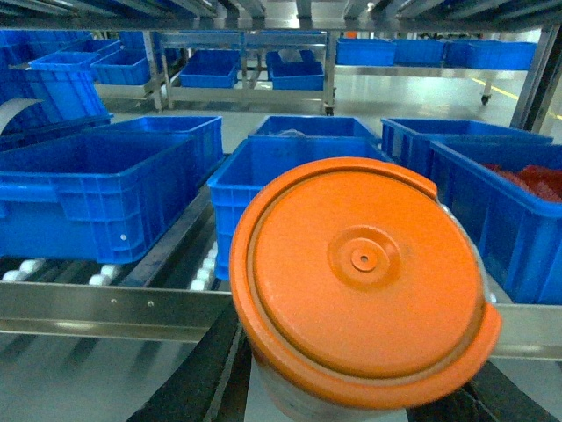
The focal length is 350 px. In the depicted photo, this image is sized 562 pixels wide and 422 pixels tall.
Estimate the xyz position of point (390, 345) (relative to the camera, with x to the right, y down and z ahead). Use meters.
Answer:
(0.018, 0.022, 0.062)

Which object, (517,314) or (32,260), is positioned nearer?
(517,314)

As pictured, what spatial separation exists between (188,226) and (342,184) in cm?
69.9

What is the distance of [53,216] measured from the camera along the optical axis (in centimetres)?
58.5

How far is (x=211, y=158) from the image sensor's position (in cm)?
121.2

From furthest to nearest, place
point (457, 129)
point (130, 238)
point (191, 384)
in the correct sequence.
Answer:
point (457, 129) > point (130, 238) > point (191, 384)

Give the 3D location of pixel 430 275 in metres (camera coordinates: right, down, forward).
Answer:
(0.026, 0.011, 0.065)

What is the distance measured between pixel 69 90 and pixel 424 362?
141.3 centimetres

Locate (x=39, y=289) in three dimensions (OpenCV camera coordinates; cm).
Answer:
(-37.6, 11.0, 53.2)

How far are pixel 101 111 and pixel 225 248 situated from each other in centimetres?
104.5

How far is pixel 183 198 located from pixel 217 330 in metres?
0.84

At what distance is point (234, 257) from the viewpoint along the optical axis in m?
0.07

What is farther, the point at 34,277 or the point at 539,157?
the point at 539,157

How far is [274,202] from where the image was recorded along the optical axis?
69 millimetres

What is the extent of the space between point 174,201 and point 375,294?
79.4 centimetres

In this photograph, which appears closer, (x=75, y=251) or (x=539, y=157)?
(x=75, y=251)

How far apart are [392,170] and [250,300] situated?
0.123 ft

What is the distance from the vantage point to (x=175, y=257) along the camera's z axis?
0.65m

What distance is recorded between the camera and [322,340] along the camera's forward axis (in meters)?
0.06

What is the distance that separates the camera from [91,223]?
582 mm

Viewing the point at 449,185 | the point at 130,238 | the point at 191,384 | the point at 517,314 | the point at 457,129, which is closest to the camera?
the point at 191,384

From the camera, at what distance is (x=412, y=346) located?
61 mm

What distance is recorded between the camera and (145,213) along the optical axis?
647mm
